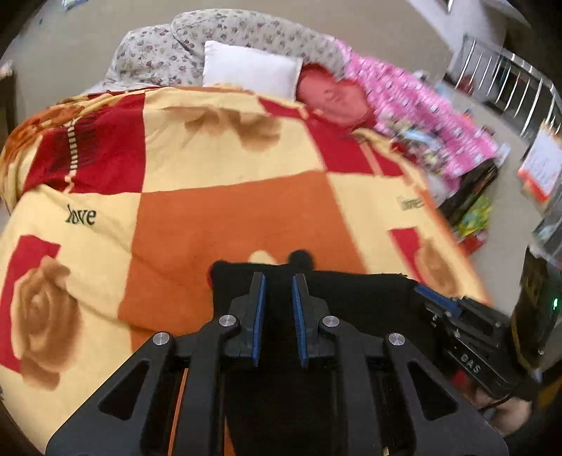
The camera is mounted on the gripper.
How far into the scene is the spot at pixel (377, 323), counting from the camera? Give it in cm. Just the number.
15.1
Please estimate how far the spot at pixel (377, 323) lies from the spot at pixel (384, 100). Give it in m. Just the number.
1.340
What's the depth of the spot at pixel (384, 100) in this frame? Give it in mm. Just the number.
1021
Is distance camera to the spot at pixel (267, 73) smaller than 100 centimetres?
yes
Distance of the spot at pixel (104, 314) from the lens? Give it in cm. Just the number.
12.3
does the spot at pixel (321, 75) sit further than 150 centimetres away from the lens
no
